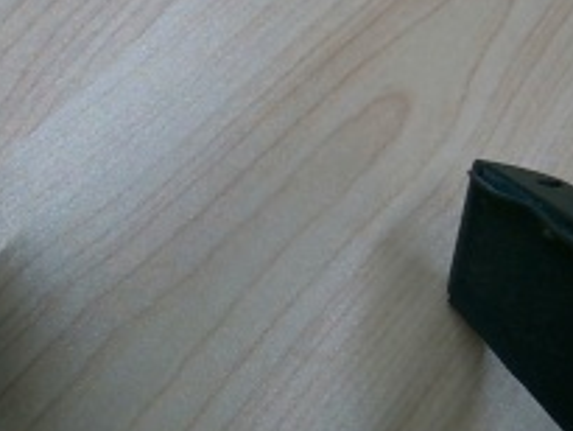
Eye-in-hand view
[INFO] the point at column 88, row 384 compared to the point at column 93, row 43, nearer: point at column 88, row 384
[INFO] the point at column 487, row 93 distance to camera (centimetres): 12.7
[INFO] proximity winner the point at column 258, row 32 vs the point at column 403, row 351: point at column 403, row 351
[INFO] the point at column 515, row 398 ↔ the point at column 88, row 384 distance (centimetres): 6.7
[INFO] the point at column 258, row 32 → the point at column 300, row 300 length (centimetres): 5.6
